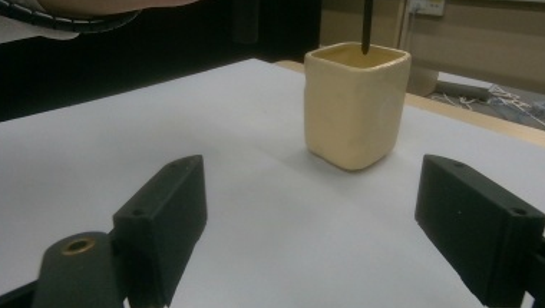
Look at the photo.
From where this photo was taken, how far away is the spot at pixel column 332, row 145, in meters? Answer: ~0.320 m
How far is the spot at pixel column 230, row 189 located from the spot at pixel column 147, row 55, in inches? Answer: ~26.0 in
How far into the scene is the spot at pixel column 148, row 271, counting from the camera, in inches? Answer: ~2.7 in
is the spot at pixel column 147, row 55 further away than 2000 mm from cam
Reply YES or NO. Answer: NO
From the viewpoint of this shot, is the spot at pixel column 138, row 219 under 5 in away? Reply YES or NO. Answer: YES
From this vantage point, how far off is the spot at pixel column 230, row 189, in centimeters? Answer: ~31.4 cm
